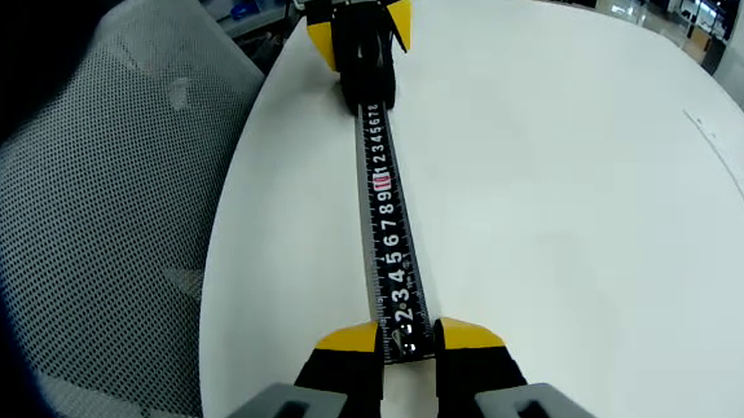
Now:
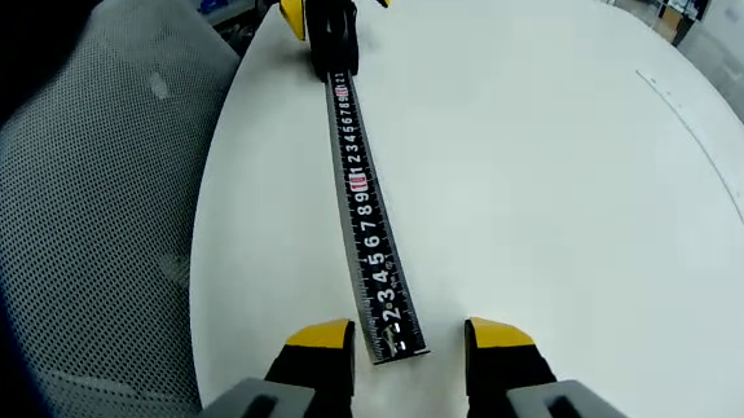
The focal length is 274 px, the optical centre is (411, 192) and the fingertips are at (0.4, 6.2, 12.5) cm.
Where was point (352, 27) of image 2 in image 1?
[387, 52]
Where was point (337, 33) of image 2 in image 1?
[370, 58]
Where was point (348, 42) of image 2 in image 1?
[383, 66]
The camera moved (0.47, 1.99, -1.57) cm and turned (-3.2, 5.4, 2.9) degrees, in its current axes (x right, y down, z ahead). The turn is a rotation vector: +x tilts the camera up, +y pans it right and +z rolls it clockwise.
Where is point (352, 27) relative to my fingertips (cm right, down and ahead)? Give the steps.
Same point in image 1: (387, 52)
Lens distortion: too large to triangulate
Depth by eye ≈ 21.3 cm
Right of the camera ≈ -5.4 cm
Down from the camera ≈ -15.0 cm
From the fingertips = (right, down, depth) - fingertips = (-5.4, -15.0, 21.3) - (0.4, 6.2, 12.5) = (-5.8, -21.2, 8.8) cm
Between the fingers? no
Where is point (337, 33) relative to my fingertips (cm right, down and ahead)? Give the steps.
Same point in image 1: (370, 58)
Lens distortion: too large to triangulate
Depth by eye ≈ 20.7 cm
Right of the camera ≈ -6.6 cm
Down from the camera ≈ -14.2 cm
From the fingertips = (right, down, depth) - fingertips = (-6.6, -14.2, 20.7) - (0.4, 6.2, 12.5) = (-7.0, -20.4, 8.2) cm
Between the fingers? no
